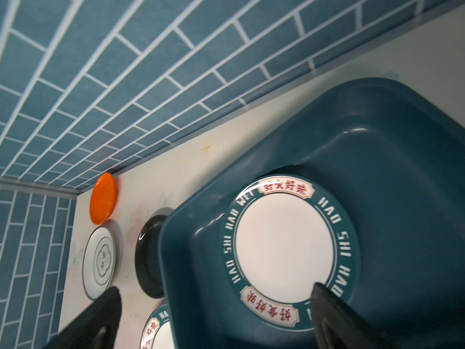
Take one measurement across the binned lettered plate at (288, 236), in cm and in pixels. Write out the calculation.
Real span ≈ 17.5 cm
Edge pixels: (234, 290), (344, 209)
Apparent span = √((344 - 234)² + (290 - 209)²) = 137 px
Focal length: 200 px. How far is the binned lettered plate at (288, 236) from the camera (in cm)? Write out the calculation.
Depth = focal length × real span / apparent span = 200 × 17.5 / 137 = 25.5 cm
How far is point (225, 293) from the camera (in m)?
0.308
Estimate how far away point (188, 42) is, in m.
0.270
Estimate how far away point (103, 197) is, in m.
0.628
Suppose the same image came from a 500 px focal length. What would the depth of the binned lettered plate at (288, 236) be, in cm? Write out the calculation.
Depth = focal length × real span / apparent span = 500 × 17.5 / 137 = 63.9 cm
